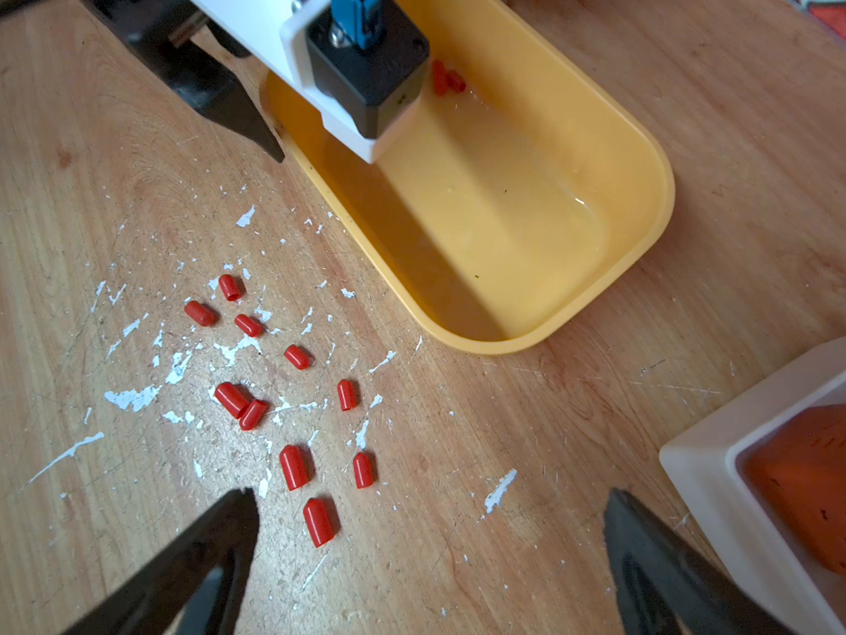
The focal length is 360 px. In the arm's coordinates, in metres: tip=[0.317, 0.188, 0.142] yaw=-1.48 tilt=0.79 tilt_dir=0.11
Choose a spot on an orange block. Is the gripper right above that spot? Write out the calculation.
Orange block: at (845, 495)
Where the gripper would land: (443, 472)
Gap right in the picture: about 0.177 m
Gap up in the picture: about -0.004 m
Picture right, in the arm's axes = (cos(yaw), sin(yaw)) = (cos(-1.48), sin(-1.48)) = (0.091, -0.996)
Picture up, in the arm's axes = (-sin(yaw), cos(yaw)) = (0.996, 0.091)
Move = gap right * picture right + gap up * picture up = 0.177 * (0.091, -0.996) + (-0.004) * (0.996, 0.091) = (0.012, -0.177) m
Goal = tip + move = (0.317, 0.188) + (0.012, -0.177) = (0.329, 0.011) m
Distance to move = sqrt(0.012^2 + (-0.177)^2) = 0.177 m
Lined up (within 0.02 m)? 0.177 >= 0.02, so no
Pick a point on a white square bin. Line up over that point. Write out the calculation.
White square bin: at (707, 456)
Where the gripper would land: (443, 472)
Gap right in the picture: about 0.120 m
Gap up in the picture: about 0.011 m
Picture right, in the arm's axes = (cos(yaw), sin(yaw)) = (cos(-1.48), sin(-1.48)) = (0.091, -0.996)
Picture up, in the arm's axes = (-sin(yaw), cos(yaw)) = (0.996, 0.091)
Move = gap right * picture right + gap up * picture up = 0.120 * (0.091, -0.996) + 0.011 * (0.996, 0.091) = (0.022, -0.119) m
Goal = tip + move = (0.317, 0.188) + (0.022, -0.119) = (0.339, 0.069) m
Distance to move = sqrt(0.022^2 + (-0.119)^2) = 0.121 m
Already lined up (within 0.02 m)? 0.121 >= 0.02, so no
